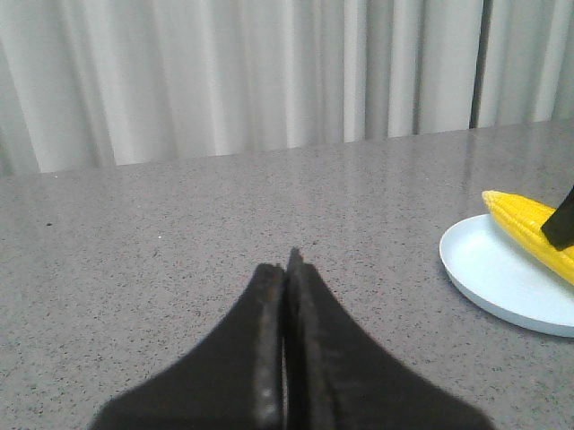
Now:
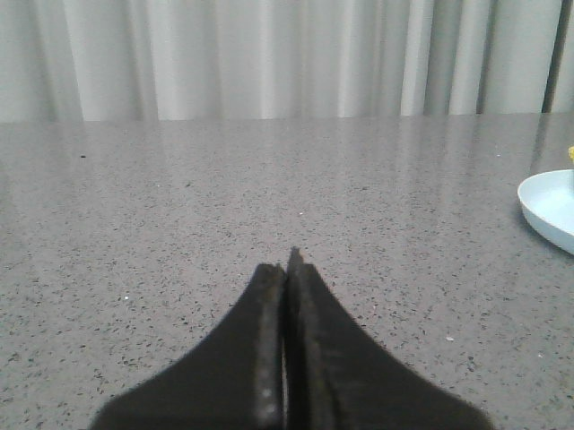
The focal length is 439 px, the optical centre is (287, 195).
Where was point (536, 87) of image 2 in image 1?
[463, 104]
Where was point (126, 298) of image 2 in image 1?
hidden
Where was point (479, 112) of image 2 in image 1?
[415, 132]
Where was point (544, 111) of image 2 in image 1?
[472, 126]
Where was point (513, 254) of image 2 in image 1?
[436, 308]
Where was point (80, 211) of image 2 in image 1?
[57, 297]
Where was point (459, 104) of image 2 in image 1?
[397, 125]
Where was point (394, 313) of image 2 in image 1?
hidden
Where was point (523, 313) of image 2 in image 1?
[440, 372]
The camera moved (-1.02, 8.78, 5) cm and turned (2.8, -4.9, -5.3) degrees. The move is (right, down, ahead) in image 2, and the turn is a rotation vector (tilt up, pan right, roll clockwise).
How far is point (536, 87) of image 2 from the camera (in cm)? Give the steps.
Same point in image 1: (463, 104)
Lens distortion: small
Corrected for the turn = (463, 104) rotated by (-2.8, 4.9, 5.3) degrees = (514, 142)
Disparity in y = 142 - 87 = 55 px
Pixels from centre = 142 - 195 = -53 px
Depth = (focal length * move down - pixels from centre * move ahead) / disparity = (439 * 8.78 - (-53) * 5) / 55 = (3854.42 - (-265)) / 55 = 4119.42 / 55 = 74.9 cm
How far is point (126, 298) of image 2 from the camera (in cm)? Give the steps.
Same point in image 1: hidden, so can't triangulate
Depth: about 27.5 cm
